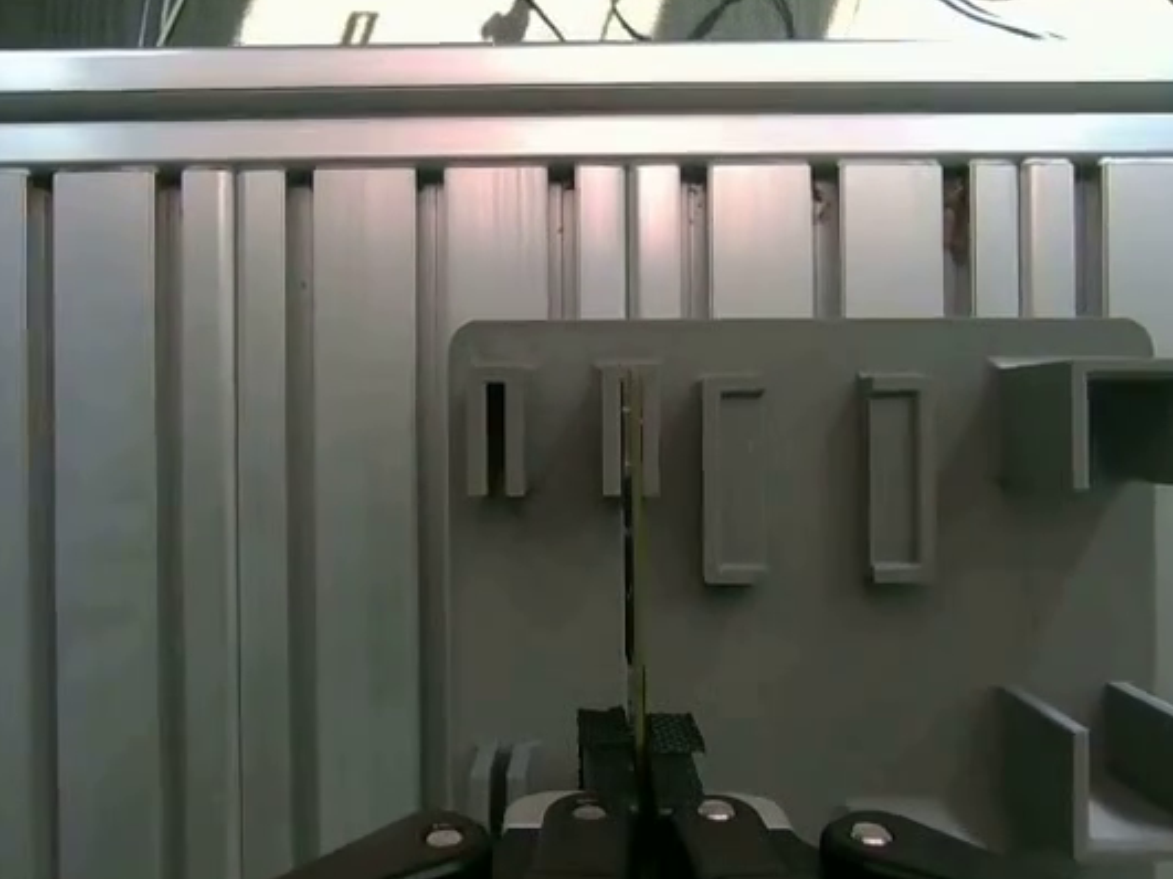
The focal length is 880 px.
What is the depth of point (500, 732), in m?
0.256
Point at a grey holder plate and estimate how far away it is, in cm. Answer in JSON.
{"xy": [897, 608], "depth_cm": 25.5}
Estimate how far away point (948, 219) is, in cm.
26.6
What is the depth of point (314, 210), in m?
0.265
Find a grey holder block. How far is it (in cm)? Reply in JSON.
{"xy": [1123, 398], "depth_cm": 24.5}
